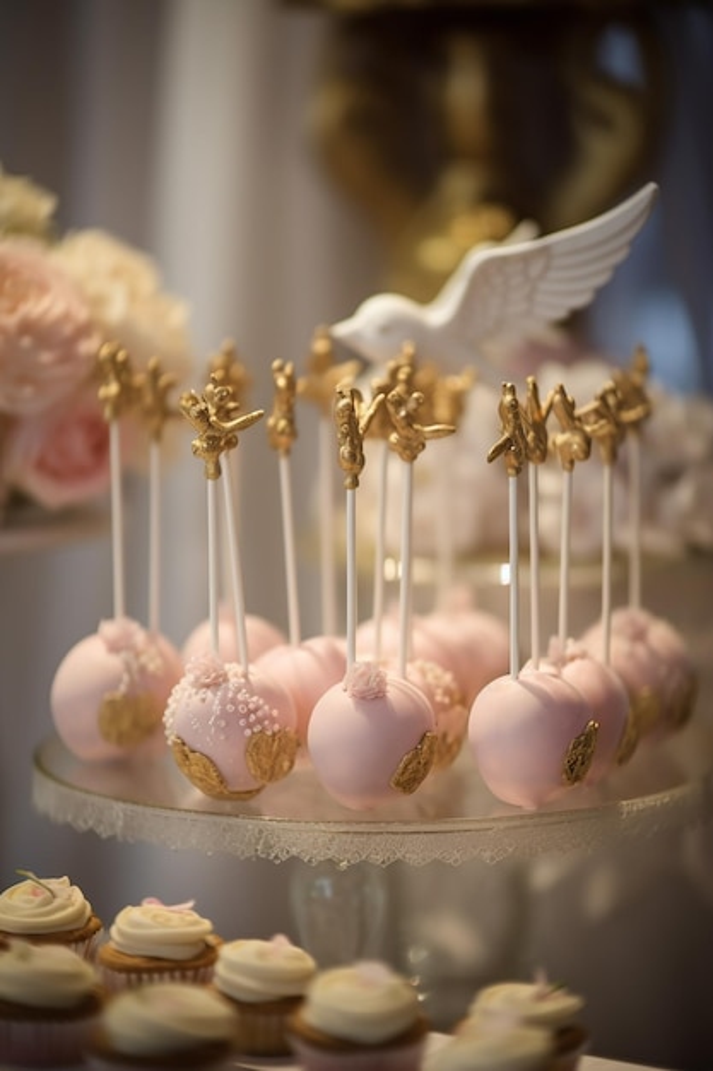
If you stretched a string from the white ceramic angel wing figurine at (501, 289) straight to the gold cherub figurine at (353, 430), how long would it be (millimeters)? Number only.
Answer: 146
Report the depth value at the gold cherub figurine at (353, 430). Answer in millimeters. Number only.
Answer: 776
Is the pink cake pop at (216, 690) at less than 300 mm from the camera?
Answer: No.
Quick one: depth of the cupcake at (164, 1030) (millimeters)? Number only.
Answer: 677
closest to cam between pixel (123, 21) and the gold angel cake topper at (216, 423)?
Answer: gold angel cake topper at (216, 423)
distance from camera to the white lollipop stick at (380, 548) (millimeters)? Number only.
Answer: 862
